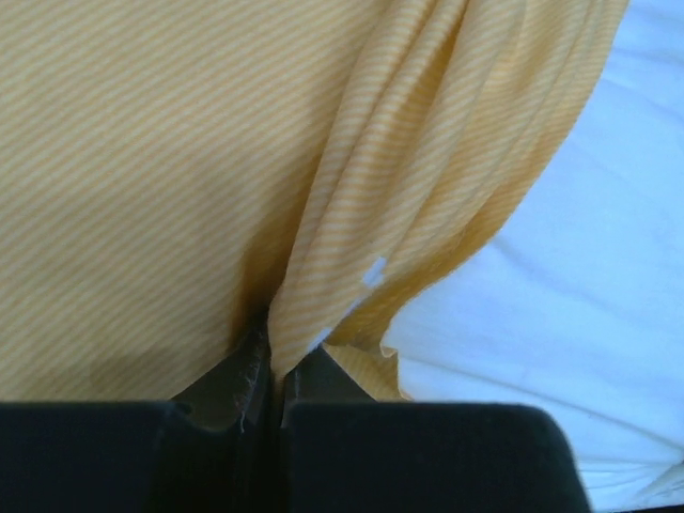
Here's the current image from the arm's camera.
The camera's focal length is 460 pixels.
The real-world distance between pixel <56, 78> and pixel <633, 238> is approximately 20 cm.
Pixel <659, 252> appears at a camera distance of 19 cm.
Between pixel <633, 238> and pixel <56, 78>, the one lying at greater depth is pixel <633, 238>.
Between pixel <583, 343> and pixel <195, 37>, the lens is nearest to pixel <195, 37>.
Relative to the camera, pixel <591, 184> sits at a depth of 18 cm.
